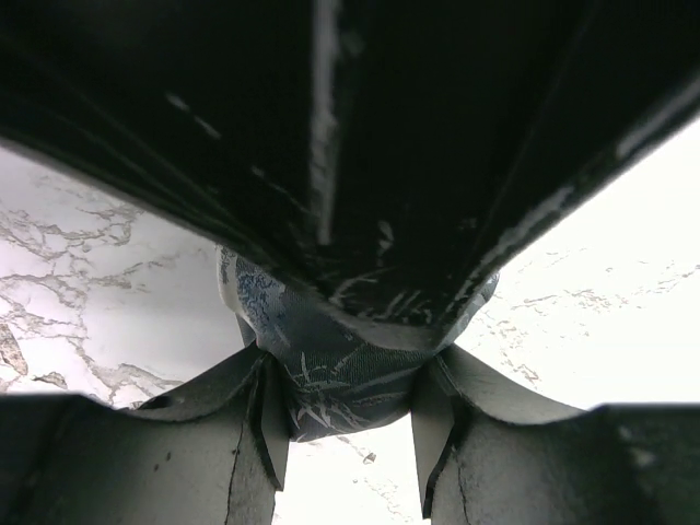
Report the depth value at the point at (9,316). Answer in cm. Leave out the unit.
14.8
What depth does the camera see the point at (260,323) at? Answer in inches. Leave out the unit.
3.8
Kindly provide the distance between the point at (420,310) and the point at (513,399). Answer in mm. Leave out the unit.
23
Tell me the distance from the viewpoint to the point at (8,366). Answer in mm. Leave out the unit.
155
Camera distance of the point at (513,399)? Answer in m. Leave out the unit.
0.074
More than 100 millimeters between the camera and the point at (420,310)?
No.
